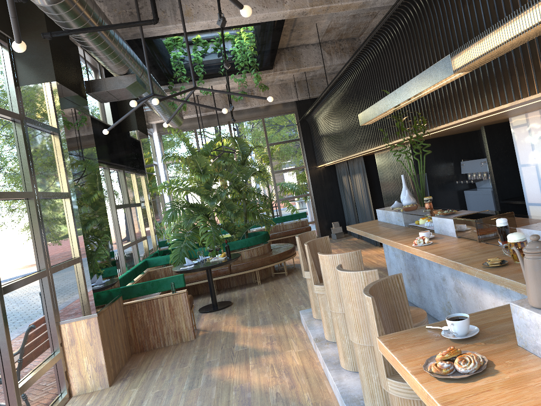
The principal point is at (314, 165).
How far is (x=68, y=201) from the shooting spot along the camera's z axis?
4.94 metres

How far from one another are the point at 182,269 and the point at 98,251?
1.95 m

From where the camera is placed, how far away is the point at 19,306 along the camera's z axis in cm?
427

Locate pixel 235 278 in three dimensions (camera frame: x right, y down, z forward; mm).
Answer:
(-1522, 2154, 8956)

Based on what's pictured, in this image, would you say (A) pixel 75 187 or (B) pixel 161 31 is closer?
(A) pixel 75 187

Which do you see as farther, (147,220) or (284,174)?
(284,174)

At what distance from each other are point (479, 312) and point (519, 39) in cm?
157

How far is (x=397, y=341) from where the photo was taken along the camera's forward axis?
187 centimetres

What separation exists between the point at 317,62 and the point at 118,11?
449 centimetres

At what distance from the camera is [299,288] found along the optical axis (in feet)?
25.5

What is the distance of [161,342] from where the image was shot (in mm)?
5957

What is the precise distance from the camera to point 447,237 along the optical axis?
3.95 m

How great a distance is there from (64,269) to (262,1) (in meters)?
3.95

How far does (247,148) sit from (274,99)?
126 inches

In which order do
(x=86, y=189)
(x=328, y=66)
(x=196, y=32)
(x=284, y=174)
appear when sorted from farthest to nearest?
1. (x=284, y=174)
2. (x=328, y=66)
3. (x=196, y=32)
4. (x=86, y=189)

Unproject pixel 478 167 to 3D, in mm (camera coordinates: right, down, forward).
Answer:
(2425, 35, 6973)

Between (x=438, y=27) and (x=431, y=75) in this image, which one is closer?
(x=431, y=75)

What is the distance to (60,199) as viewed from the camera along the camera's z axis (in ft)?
16.2

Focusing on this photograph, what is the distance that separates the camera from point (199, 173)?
925 cm

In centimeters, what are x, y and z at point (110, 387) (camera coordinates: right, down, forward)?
(-214, 232, 491)

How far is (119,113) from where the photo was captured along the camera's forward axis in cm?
889

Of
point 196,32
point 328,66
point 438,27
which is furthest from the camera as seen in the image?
point 328,66

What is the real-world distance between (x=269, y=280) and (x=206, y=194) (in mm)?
2198
